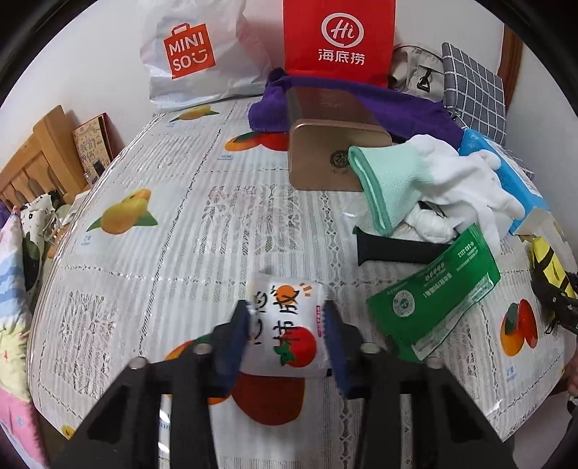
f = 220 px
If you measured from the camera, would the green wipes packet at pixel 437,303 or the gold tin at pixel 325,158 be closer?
Out of the green wipes packet at pixel 437,303 and the gold tin at pixel 325,158, closest to the camera is the green wipes packet.
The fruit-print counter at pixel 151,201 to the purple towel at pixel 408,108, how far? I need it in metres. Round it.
The distance separating the fruit-print counter at pixel 151,201 and the purple towel at pixel 408,108 is roughly 0.49m.
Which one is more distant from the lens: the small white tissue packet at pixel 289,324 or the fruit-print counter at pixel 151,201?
Of the small white tissue packet at pixel 289,324 and the fruit-print counter at pixel 151,201, the one sitting further away is the fruit-print counter.
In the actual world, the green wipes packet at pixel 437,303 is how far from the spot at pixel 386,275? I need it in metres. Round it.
The estimated distance from the spot at pixel 386,275 to the green wipes packet at pixel 437,303 is 0.04m.
